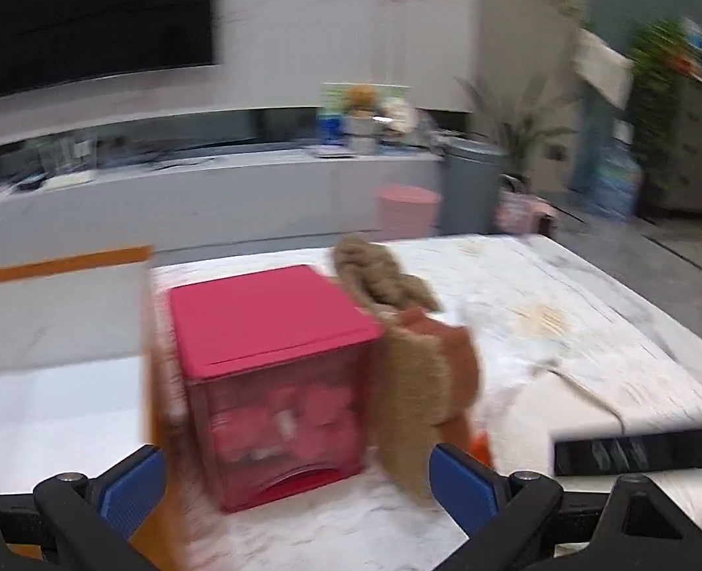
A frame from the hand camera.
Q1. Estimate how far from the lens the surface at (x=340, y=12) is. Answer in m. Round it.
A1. around 1.8 m

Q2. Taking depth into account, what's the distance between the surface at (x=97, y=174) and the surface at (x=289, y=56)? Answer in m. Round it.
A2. around 0.9 m

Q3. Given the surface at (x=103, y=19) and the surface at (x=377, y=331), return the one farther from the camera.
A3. the surface at (x=103, y=19)

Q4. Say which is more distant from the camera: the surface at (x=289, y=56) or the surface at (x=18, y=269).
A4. the surface at (x=289, y=56)

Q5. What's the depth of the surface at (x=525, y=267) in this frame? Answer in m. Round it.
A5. around 0.7 m

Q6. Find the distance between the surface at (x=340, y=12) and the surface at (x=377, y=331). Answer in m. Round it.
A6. around 1.9 m

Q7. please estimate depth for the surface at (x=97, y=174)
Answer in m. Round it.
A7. around 1.6 m

